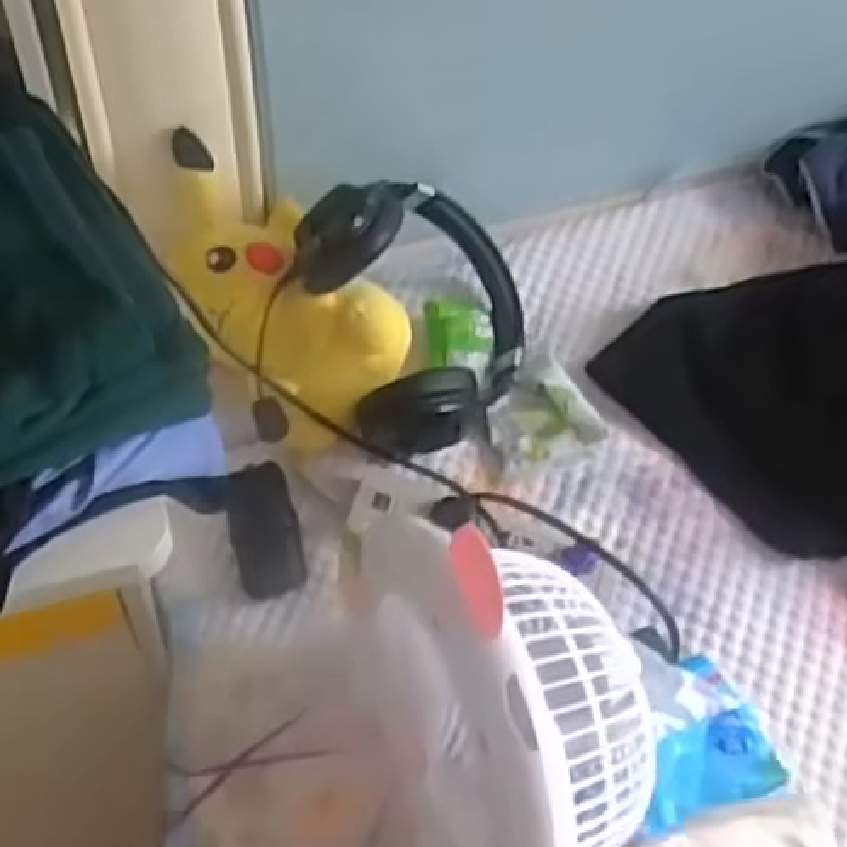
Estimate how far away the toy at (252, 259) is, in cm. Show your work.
Endpoints: (171, 133), (408, 359)
Real span ≈ 26.7 cm
Apparent span = sqrt((408 - 171)^2 + (359 - 133)^2) = 327 px
Focal length ≈ 1130 px
Distance from the camera = focal length * real span / apparent span = 1130 * 26.7 / 327 = 92.3 cm
